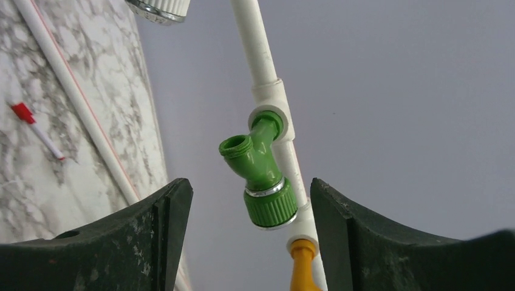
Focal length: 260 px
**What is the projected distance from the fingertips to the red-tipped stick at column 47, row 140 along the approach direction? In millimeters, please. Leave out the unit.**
197

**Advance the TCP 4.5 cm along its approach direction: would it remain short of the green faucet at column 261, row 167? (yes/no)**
No

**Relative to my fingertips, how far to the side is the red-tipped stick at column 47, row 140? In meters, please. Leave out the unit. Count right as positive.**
-0.336

